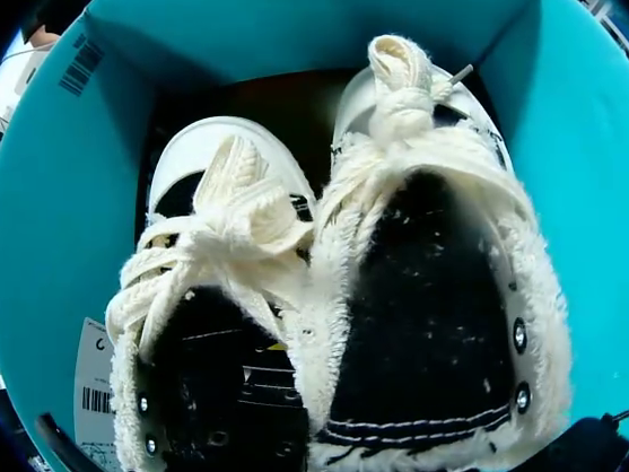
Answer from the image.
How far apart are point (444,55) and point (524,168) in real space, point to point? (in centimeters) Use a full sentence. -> The 3D distance between point (444,55) and point (524,168) comes to 10.7 centimetres.
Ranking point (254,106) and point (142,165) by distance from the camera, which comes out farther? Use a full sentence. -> In this photo, of point (254,106) and point (142,165), the more distant one is point (254,106).
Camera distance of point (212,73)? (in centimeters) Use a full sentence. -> Point (212,73) has a depth from the camera of 14.7 centimetres.
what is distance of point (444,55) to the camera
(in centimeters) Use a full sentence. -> The z-distance from the camera to point (444,55) is 12.6 centimetres.
